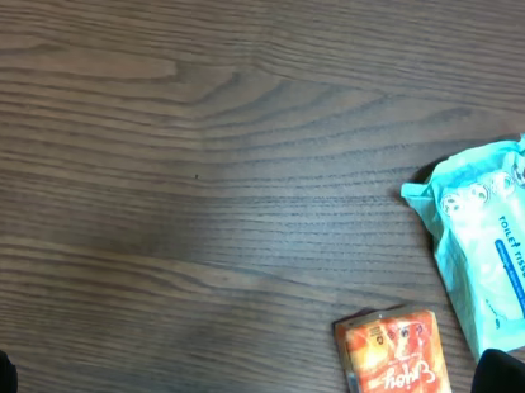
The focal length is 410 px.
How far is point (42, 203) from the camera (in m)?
0.25
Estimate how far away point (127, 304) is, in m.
0.25
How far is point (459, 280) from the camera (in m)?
0.24
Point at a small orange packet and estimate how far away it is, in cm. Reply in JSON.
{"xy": [388, 340], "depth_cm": 22.9}
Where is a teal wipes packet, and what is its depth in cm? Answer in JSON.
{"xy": [515, 279], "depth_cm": 22.7}
